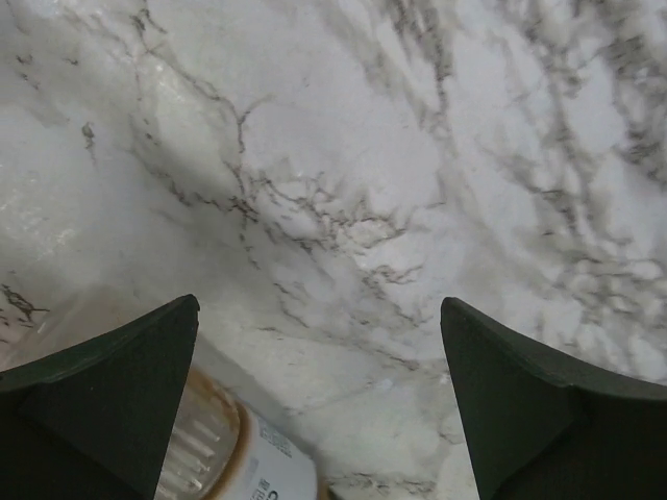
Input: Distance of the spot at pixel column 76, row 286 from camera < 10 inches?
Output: Yep
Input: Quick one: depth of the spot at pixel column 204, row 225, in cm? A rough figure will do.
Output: 17 centimeters
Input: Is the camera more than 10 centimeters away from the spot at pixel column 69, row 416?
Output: Nope
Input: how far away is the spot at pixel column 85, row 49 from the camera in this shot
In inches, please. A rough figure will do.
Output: 6 inches
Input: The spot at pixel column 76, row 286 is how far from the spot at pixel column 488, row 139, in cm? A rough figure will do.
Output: 21 centimeters
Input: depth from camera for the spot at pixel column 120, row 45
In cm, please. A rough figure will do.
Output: 15 centimeters
